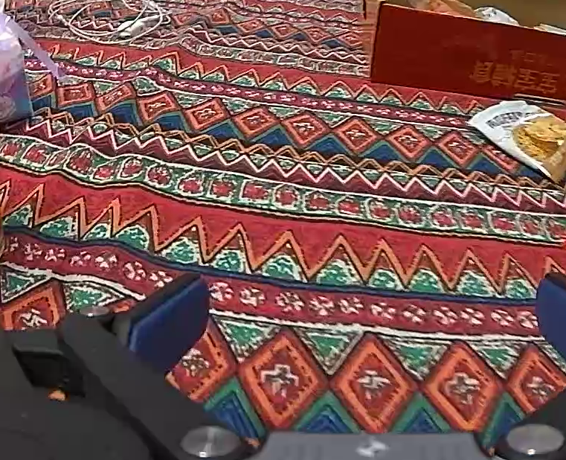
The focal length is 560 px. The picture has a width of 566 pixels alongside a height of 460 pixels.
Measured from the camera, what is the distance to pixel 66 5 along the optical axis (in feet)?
1.81

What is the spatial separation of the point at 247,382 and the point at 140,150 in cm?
17.4

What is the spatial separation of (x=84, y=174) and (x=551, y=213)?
0.28 meters

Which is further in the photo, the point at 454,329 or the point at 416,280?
the point at 416,280

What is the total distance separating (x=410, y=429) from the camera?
0.641 feet

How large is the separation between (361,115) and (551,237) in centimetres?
16.8

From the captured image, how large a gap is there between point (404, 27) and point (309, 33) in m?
0.14

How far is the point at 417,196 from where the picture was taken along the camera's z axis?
321 mm

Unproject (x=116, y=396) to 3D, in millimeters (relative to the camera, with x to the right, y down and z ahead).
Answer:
(-24, 24, 75)

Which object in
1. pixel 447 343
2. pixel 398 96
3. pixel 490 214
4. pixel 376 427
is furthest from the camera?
pixel 398 96

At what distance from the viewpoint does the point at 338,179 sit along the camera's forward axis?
0.33 metres

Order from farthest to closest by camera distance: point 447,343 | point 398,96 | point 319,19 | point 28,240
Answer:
point 319,19, point 398,96, point 28,240, point 447,343

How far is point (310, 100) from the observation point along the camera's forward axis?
40.9cm

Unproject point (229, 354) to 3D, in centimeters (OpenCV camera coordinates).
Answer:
(-2.2, 5.0, 22.0)

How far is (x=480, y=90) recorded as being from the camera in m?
0.45

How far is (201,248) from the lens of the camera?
26.9cm

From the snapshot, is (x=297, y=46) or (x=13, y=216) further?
(x=297, y=46)

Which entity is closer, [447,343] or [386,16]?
[447,343]

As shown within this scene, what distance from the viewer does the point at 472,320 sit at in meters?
0.24

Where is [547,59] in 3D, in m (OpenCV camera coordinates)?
(0.226, -0.143, 0.422)

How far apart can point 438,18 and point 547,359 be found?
296mm

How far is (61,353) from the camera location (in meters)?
0.09

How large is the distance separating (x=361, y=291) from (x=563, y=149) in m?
0.20
